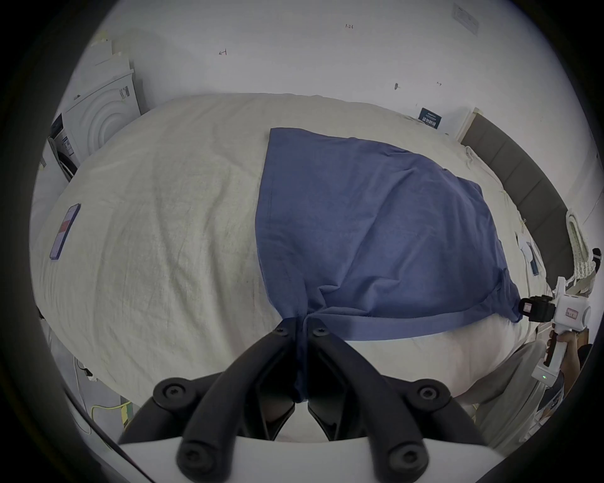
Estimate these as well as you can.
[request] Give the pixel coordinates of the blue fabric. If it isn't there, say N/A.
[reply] <359, 228>
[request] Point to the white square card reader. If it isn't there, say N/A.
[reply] N/A
